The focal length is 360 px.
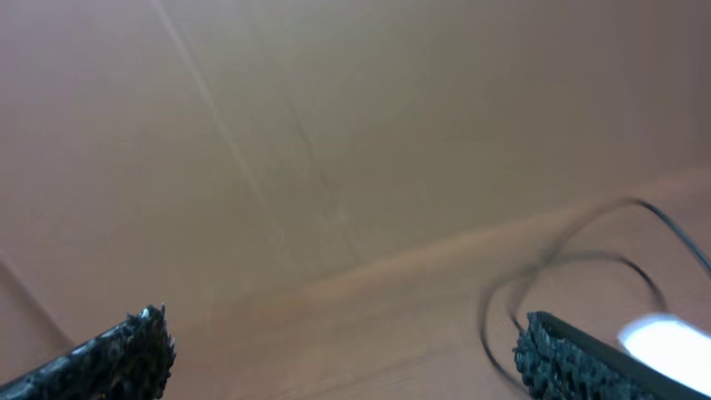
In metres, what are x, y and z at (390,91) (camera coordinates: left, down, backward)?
(-0.065, -0.182, -0.616)

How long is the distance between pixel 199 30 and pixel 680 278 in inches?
30.26

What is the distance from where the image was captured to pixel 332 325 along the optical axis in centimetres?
59.6

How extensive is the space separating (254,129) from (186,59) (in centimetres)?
16.5

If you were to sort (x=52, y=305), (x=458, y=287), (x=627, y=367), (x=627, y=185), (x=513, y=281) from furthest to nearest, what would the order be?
(x=52, y=305) → (x=627, y=185) → (x=458, y=287) → (x=513, y=281) → (x=627, y=367)

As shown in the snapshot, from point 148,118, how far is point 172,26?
0.176 metres

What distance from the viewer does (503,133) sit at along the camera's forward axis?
62.5 centimetres

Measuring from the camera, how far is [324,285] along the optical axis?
707 millimetres

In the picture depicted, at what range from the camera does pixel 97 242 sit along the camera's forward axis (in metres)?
0.802

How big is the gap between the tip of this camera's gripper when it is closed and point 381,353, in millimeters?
447

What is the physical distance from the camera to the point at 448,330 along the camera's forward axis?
1.600 feet

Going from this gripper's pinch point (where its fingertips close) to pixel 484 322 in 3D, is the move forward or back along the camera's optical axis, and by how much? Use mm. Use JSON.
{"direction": "forward", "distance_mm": 379}

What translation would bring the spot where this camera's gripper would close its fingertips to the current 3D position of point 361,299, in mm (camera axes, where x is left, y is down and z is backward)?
(-16, 140, -527)

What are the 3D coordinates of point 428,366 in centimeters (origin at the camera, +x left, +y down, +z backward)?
(-9.6, 21.2, -45.4)

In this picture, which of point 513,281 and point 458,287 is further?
point 458,287

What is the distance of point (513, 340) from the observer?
17.07 inches

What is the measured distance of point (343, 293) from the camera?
656mm

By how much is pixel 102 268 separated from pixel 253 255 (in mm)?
373

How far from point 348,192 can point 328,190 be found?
39 mm

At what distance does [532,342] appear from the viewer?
9.3 centimetres

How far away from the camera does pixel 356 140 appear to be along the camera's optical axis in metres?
0.656

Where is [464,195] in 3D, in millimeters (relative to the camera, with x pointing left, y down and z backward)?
(-211, -6, -677)

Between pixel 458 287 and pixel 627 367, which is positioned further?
pixel 458 287

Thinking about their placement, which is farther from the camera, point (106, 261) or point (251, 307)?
point (106, 261)

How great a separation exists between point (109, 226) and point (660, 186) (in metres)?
1.039

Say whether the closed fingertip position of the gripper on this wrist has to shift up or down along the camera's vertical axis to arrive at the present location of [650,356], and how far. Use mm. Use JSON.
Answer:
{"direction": "down", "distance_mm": 114}

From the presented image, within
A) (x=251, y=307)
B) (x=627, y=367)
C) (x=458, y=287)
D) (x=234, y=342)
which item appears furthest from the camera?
(x=251, y=307)
